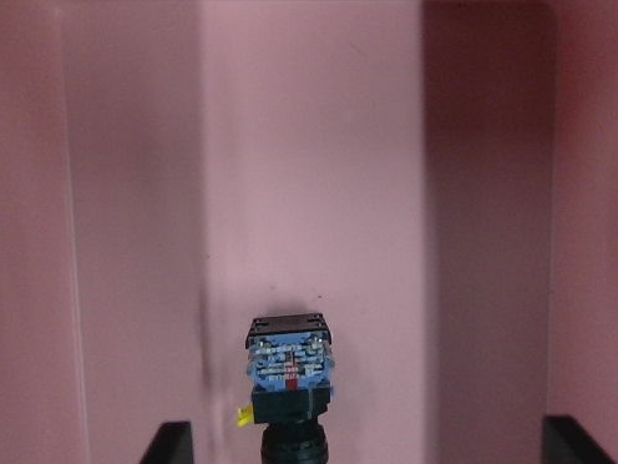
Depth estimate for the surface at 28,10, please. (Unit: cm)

22.0 centimetres

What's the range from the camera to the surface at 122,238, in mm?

256 millimetres

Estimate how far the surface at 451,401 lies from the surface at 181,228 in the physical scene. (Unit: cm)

15.0 centimetres

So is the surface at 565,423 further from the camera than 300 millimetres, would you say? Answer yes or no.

No

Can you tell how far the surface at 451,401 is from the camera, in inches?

10.8 inches

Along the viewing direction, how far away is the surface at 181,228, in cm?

25.7 centimetres

